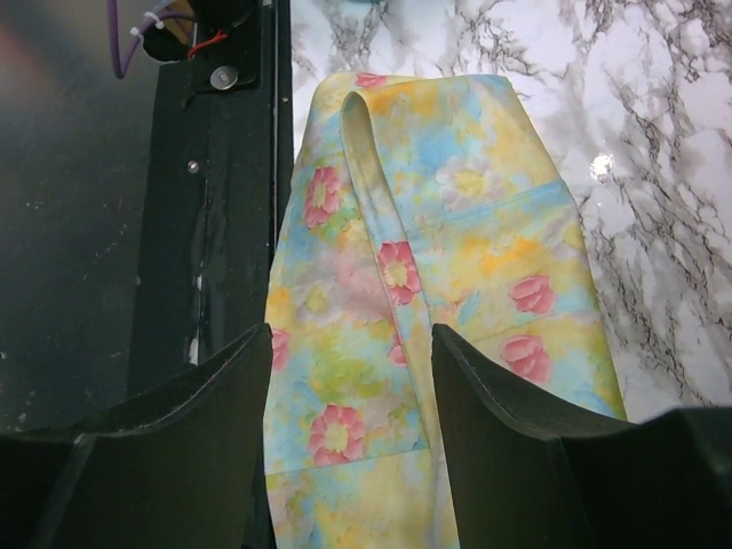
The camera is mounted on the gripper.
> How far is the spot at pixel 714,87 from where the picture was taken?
37.3 cm
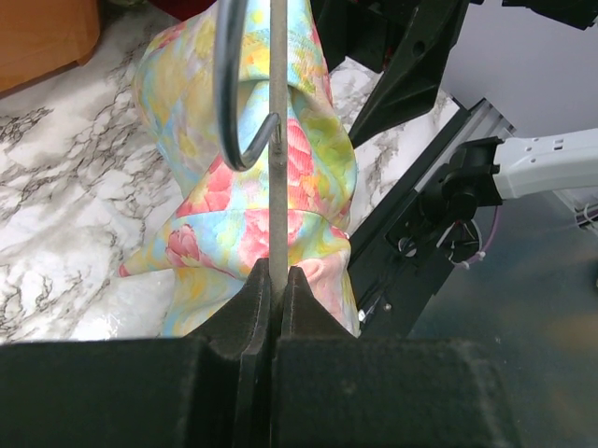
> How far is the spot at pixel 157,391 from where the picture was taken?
3.2 cm
